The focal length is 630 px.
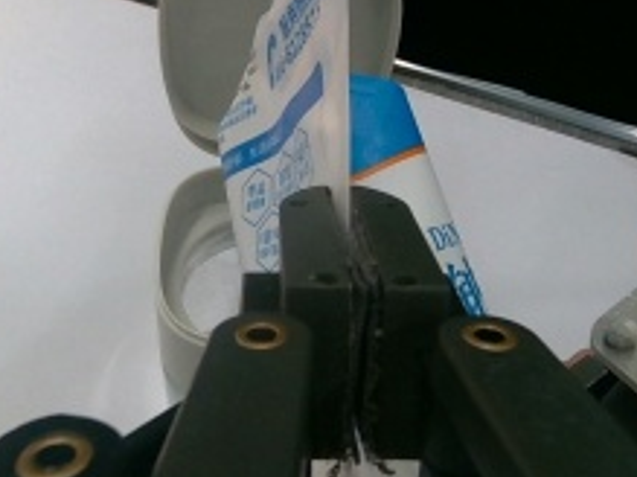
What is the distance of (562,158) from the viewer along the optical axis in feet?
1.369

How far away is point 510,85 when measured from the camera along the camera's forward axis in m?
1.412

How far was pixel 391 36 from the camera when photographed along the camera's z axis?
0.201 meters

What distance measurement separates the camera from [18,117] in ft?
1.238

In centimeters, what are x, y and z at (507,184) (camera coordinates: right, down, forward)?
(11.6, -3.3, 39.4)

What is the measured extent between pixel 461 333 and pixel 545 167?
1.174ft

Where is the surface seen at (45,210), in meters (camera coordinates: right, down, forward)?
(-0.146, -0.015, 0.333)

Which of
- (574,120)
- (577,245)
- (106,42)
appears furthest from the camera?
(574,120)

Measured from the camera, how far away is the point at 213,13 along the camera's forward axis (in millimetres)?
193

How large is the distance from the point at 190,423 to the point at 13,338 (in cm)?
25.4

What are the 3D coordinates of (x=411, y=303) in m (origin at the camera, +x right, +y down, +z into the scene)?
(0.013, 0.009, 0.086)

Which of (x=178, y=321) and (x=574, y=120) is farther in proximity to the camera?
(x=574, y=120)

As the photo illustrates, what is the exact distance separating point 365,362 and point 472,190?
0.311 m

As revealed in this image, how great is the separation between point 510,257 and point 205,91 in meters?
0.211

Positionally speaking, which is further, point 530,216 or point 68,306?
point 530,216

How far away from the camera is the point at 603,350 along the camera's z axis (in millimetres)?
117

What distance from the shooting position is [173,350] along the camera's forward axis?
7.27 inches

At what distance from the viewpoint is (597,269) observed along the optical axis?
1.173ft

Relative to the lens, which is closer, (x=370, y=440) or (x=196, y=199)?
(x=370, y=440)

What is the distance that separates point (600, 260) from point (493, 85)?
1133 millimetres

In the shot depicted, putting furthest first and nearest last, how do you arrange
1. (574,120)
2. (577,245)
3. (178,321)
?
(574,120)
(577,245)
(178,321)

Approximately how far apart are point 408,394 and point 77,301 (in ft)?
0.808

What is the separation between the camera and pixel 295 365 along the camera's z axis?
7.2 centimetres
